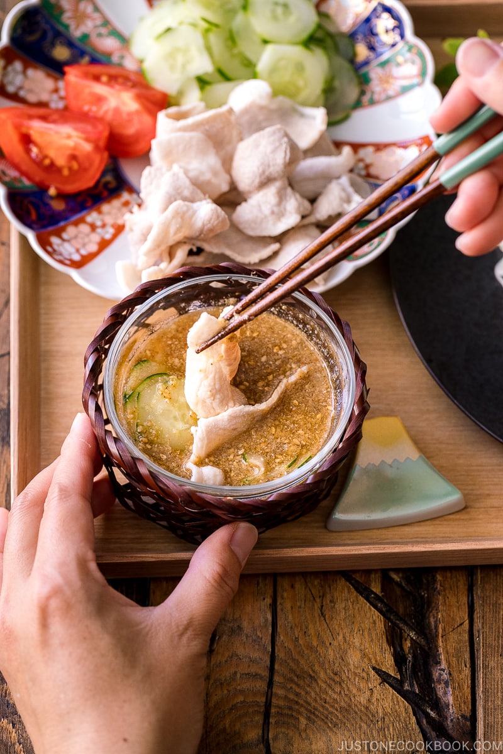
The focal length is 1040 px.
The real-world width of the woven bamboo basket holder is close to 0.10 m.
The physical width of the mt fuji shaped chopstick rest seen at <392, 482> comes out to 0.05 m.
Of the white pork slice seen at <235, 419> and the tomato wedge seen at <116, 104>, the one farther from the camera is the tomato wedge.
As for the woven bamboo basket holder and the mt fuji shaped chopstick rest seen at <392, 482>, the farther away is the mt fuji shaped chopstick rest.
